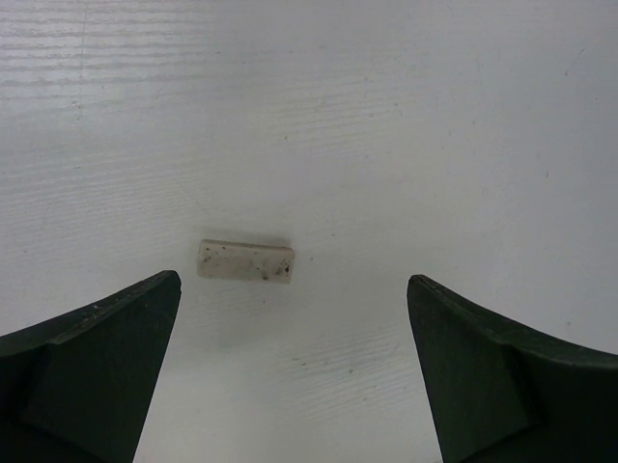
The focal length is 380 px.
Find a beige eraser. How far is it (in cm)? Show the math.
Location: (233, 260)
Edges: (199, 258), (292, 265)
Apparent span = √((292 - 199)² + (265 - 258)²) = 93 px
True span ≈ 5.2 cm
Depth = focal length × true span / apparent span = 380 × 5.2 / 93 = 21.2 cm
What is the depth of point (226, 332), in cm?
23.0
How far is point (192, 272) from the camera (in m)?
0.217
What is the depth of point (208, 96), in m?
0.198
